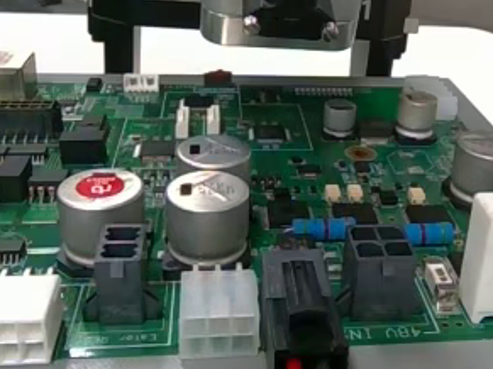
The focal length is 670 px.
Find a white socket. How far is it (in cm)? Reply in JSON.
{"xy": [222, 312], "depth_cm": 11.7}
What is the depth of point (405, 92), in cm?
21.9
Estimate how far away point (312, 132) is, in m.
0.213
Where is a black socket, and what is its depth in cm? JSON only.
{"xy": [378, 253], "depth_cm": 13.1}
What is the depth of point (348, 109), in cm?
21.2
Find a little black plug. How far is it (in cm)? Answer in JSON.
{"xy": [300, 312], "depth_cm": 11.5}
